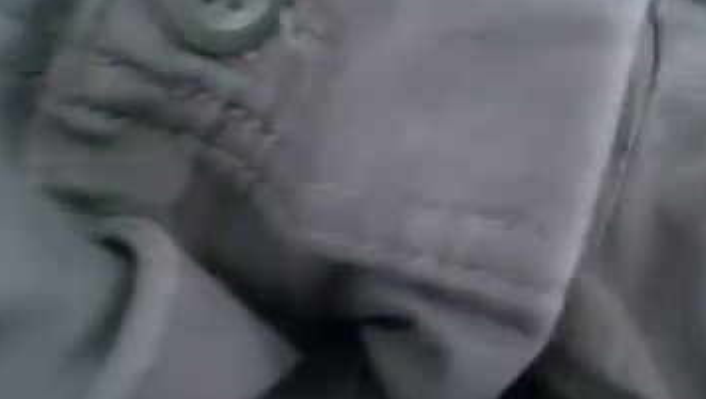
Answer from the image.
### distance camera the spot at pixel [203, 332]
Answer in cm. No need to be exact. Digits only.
8

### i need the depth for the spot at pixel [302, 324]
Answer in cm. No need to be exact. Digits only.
9

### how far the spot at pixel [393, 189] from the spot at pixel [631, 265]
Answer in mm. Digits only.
50

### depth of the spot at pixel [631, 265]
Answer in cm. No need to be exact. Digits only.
11

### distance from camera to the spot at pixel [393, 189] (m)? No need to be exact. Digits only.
0.09

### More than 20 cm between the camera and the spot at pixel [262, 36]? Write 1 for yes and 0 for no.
0

